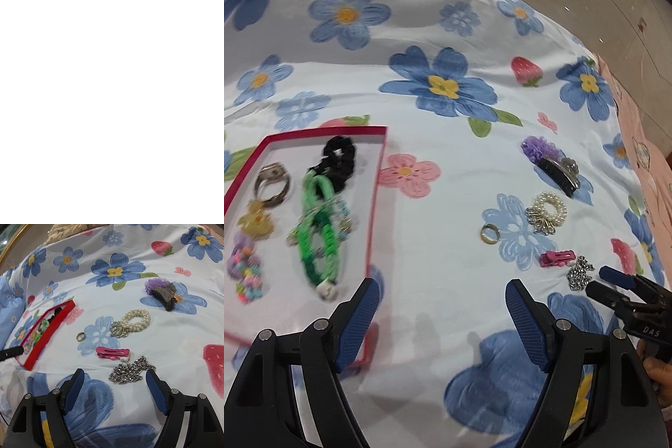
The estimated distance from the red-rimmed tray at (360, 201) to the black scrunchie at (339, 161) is 6.5 centimetres.
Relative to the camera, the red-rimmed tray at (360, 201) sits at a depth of 22.1 centimetres.
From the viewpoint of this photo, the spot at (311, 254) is 15.7 centimetres away.
